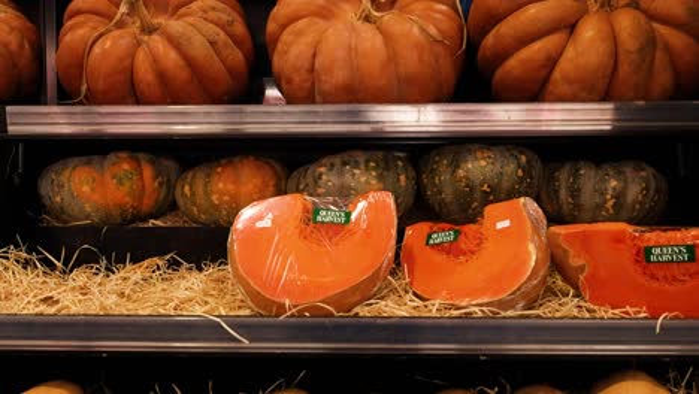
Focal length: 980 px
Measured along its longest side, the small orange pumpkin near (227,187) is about 0.19 m.
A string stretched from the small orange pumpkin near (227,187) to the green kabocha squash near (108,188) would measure 0.20 m.
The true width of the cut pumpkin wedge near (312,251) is 0.24 m.
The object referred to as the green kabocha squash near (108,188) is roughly 0.22 m long.
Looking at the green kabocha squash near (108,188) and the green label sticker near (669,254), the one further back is the green kabocha squash.
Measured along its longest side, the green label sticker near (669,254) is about 0.07 m.
